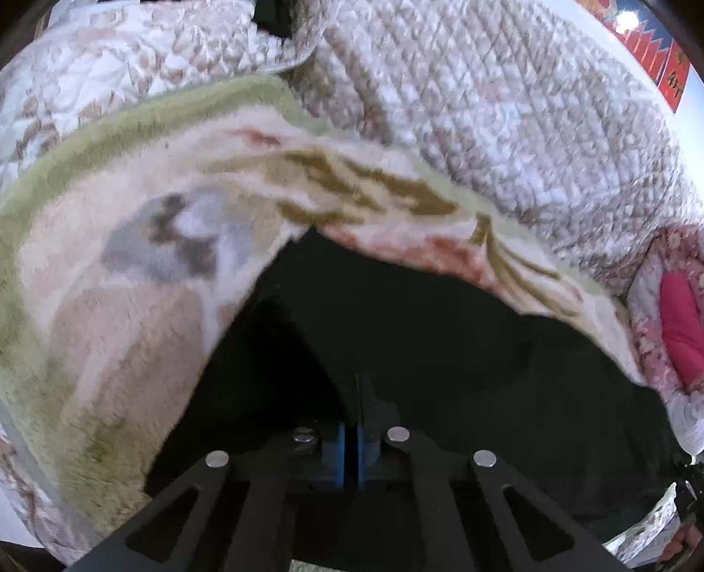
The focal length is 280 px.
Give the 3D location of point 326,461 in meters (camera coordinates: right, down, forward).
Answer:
(-0.007, 0.050, 0.069)

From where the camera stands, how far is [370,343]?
0.482 ft

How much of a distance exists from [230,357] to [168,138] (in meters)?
0.200

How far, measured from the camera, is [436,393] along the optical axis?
0.468ft

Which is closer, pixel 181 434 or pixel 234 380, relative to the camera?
pixel 181 434

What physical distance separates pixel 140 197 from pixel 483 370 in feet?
0.850

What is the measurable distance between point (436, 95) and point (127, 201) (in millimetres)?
427

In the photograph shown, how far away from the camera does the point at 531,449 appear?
0.425 ft

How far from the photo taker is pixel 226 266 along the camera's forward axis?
127 mm

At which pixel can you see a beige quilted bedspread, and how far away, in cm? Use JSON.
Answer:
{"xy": [512, 119], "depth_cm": 35.1}

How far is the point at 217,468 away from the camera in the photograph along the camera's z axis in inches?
2.28

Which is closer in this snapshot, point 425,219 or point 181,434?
point 181,434

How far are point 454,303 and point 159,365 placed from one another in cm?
18.3

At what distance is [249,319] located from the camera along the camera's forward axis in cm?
12.1

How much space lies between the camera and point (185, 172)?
0.567 feet

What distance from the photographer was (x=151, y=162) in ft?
0.523

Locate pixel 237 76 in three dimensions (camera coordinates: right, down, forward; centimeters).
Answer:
(-13.3, -25.1, 24.1)

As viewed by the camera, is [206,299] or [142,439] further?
[206,299]
